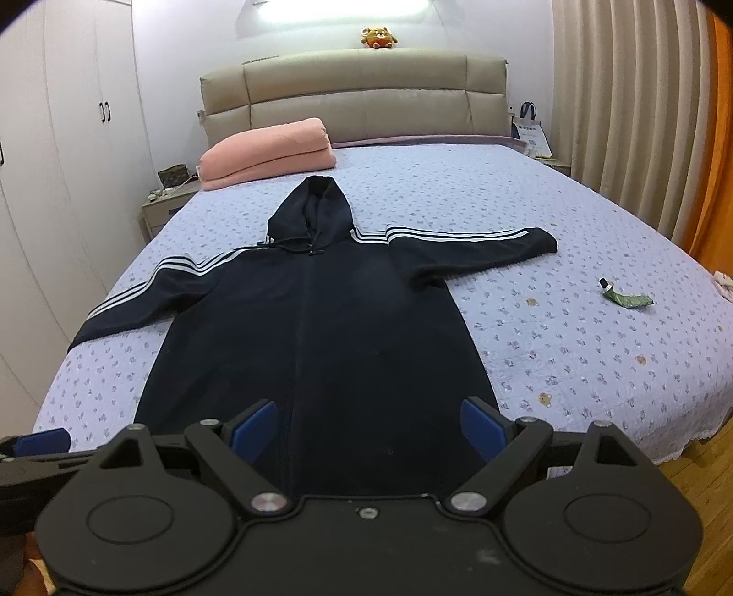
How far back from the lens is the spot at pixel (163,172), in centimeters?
About 184.5 centimeters from the camera.
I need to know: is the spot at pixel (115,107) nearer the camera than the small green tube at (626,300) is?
no
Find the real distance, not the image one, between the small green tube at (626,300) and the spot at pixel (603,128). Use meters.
Close to 1.659 meters.
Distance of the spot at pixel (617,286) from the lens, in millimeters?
That's 593 millimeters.
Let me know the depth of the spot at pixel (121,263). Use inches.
Its depth is about 61.4 inches.
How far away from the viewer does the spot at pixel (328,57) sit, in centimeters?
Depth: 152.9 centimeters.
